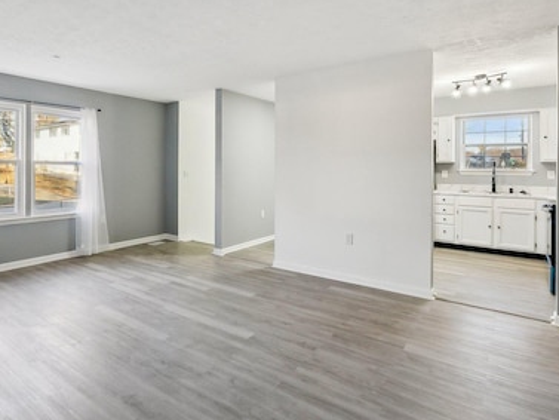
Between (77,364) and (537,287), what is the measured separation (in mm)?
4765

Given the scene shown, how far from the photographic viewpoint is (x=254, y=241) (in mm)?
6265

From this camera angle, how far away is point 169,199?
6.39m

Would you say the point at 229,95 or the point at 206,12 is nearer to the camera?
the point at 206,12

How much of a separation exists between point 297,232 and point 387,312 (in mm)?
1499

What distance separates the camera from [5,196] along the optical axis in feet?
13.4

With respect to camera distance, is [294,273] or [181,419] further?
[294,273]

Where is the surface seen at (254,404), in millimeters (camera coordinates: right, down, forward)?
(-178, 1076, 2165)

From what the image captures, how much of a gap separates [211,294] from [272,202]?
3117mm

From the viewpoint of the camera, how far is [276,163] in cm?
486

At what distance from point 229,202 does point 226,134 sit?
1061 millimetres

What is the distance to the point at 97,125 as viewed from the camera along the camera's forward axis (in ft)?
16.2

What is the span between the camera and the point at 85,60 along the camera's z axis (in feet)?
11.3

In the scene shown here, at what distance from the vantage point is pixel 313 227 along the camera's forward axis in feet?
15.5

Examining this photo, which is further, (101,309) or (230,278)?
(230,278)

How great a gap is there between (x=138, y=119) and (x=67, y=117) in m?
1.29

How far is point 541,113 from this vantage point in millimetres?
6277

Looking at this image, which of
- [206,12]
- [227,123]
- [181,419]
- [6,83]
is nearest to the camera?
[181,419]

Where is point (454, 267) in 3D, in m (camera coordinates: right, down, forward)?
(2.17, 0.70, 5.43)

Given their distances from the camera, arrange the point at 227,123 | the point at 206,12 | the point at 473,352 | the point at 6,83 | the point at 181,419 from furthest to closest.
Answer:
the point at 227,123 > the point at 6,83 > the point at 473,352 > the point at 206,12 > the point at 181,419

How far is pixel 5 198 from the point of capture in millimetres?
4100

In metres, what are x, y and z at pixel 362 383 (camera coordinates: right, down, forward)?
(0.46, 1.04, 2.50)

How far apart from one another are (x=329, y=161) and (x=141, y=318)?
280 cm
